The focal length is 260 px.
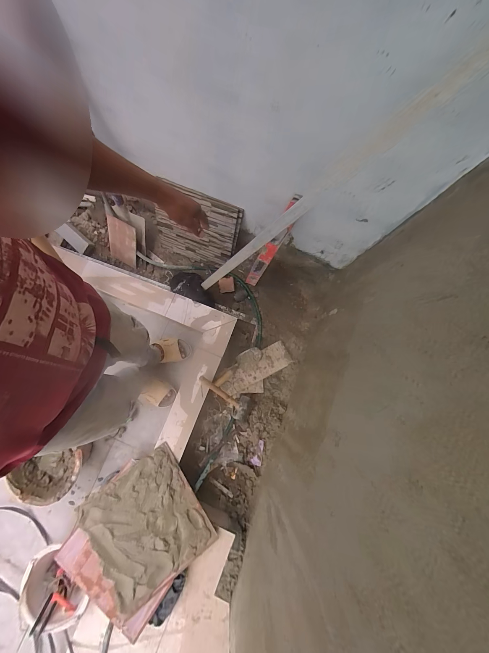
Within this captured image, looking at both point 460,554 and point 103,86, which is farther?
point 103,86

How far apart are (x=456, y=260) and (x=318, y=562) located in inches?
25.98

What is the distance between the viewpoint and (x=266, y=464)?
118.5 cm

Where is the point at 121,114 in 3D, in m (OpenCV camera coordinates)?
(-0.387, -0.668, 0.701)

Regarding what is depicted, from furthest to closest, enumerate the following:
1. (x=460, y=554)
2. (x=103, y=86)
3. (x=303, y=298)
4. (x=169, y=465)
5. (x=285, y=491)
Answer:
(x=303, y=298)
(x=169, y=465)
(x=285, y=491)
(x=103, y=86)
(x=460, y=554)

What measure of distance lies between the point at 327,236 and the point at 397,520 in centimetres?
83.6

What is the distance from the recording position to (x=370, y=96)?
0.515m

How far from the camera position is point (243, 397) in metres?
1.195

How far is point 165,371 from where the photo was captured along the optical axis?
116.1 cm

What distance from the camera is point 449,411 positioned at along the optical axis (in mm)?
425

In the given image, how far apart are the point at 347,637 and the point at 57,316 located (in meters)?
0.639

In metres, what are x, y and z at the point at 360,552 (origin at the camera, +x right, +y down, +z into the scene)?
(0.192, 0.379, 0.502)

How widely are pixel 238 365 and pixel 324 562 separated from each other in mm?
749

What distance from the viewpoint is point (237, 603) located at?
99.8cm

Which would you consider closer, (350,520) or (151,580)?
(350,520)

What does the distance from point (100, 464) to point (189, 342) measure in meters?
0.623

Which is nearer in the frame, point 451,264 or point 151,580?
point 451,264

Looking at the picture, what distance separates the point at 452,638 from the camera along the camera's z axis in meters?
0.330

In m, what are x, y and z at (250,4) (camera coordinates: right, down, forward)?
(0.008, -0.503, 0.349)

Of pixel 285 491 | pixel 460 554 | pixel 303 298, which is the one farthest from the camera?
pixel 303 298

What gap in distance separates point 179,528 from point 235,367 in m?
0.625

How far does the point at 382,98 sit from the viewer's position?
512mm

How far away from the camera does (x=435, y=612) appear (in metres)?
0.356
